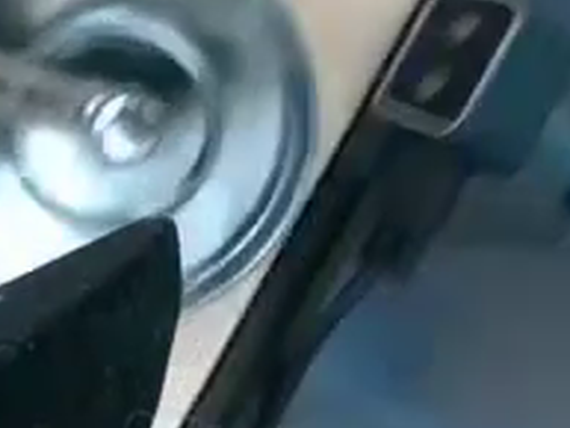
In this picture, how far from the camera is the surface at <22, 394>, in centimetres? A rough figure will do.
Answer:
8 cm
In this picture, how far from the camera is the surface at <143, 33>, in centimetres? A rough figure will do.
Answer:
18 cm
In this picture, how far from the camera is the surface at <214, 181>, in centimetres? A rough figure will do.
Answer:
19 cm
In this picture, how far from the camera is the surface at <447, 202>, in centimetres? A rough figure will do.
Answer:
26 cm
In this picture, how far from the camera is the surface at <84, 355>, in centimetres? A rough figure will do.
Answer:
9 cm
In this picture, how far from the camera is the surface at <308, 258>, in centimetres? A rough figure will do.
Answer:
30 cm
